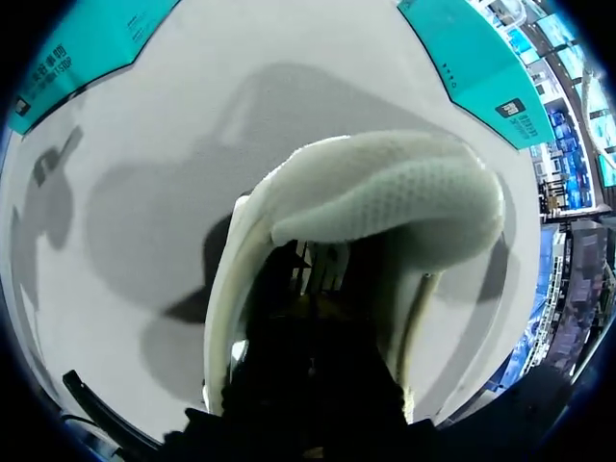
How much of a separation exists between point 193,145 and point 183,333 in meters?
0.140

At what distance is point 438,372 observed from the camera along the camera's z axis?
0.182 metres

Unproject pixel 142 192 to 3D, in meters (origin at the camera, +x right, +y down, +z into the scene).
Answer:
(-0.125, -0.022, 0.112)

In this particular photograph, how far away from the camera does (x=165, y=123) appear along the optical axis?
11.7 cm

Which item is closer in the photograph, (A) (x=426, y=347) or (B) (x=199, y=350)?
(B) (x=199, y=350)

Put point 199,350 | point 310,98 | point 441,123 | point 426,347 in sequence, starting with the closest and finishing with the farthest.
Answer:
point 199,350
point 310,98
point 426,347
point 441,123

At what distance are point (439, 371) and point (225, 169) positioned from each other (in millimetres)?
340

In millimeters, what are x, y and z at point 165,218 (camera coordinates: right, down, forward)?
(-103, -2, 117)

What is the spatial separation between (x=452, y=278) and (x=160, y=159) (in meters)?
0.303

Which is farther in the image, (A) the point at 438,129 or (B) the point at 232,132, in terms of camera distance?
(A) the point at 438,129

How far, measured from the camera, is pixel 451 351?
0.189 m

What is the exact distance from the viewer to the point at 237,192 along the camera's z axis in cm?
13.2

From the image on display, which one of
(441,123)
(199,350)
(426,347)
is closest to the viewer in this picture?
(199,350)

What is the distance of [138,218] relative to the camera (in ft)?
0.360

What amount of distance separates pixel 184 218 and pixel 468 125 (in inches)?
14.55

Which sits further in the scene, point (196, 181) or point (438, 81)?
point (438, 81)

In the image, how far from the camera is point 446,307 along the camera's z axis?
0.183m

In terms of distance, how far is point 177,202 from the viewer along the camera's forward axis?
12.0 centimetres

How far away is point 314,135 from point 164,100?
136mm

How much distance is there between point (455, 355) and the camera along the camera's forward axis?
0.192m

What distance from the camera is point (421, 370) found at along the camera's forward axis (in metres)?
0.172

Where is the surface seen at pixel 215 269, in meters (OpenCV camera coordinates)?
(-0.066, 0.033, 0.125)

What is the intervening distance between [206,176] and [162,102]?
0.089 meters
